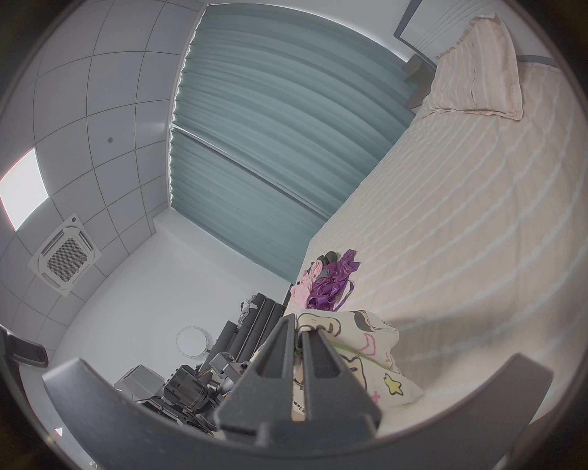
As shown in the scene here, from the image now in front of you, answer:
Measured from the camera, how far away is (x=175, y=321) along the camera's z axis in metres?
1.926

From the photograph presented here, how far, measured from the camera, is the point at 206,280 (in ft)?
8.360

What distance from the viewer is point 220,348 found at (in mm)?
1772

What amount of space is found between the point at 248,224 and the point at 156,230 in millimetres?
2042

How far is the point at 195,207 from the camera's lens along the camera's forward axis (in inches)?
96.30

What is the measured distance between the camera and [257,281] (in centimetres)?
264.1

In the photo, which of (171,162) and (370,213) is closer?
(370,213)

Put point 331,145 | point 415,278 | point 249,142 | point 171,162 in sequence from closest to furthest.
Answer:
point 415,278 < point 331,145 < point 249,142 < point 171,162

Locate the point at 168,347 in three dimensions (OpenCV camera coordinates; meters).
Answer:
(-1.858, 1.660, 1.649)

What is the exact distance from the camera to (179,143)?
1.760 meters

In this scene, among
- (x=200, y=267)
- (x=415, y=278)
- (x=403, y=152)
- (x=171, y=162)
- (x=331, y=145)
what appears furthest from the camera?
(x=200, y=267)

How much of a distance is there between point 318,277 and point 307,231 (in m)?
1.340

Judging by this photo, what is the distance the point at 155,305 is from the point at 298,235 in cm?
255.6

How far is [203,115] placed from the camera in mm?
1452

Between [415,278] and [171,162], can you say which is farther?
[171,162]

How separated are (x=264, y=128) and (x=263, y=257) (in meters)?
1.957

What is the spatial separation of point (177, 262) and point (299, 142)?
2.802 metres

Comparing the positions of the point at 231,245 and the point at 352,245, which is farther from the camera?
the point at 231,245

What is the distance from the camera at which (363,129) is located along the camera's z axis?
1191 mm

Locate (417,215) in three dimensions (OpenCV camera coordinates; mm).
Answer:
(421, -68, 451)

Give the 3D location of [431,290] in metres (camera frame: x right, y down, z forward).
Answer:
(0.314, 0.125, 0.276)

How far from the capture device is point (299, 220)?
6.644 ft

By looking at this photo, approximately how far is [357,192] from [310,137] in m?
0.716
